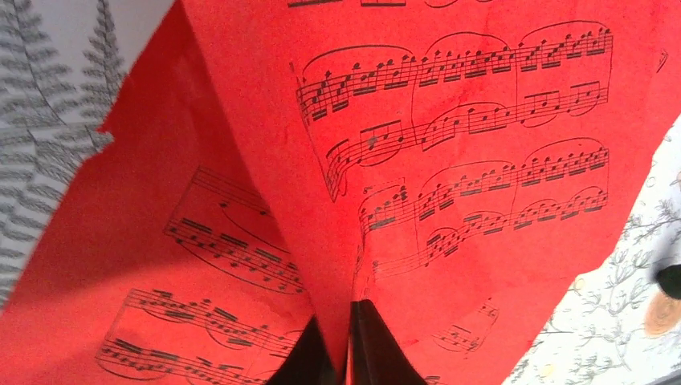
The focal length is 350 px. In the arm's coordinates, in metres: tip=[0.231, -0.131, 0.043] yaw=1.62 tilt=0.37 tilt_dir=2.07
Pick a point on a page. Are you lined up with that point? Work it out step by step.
Page: at (450, 160)
Going straight down, the gripper lands at: (316, 260)
Error right in the image ≈ 0.054 m
Error up in the image ≈ 0.033 m
Image right, in the arm's axes = (cos(yaw), sin(yaw)) = (cos(1.62), sin(1.62)) = (-0.049, 0.999)
Image up, in the arm's axes = (-sin(yaw), cos(yaw)) = (-0.999, -0.049)
Move = error right · image right + error up · image up = 0.054 · (-0.049, 0.999) + 0.033 · (-0.999, -0.049) = (-0.036, 0.052) m
New position = tip + move = (0.231, -0.131) + (-0.036, 0.052) = (0.195, -0.079) m
Length of the move = √((-0.036)² + 0.052²) = 0.063 m
Lined up (within 0.02 m)? 0.063 ≥ 0.02, so no
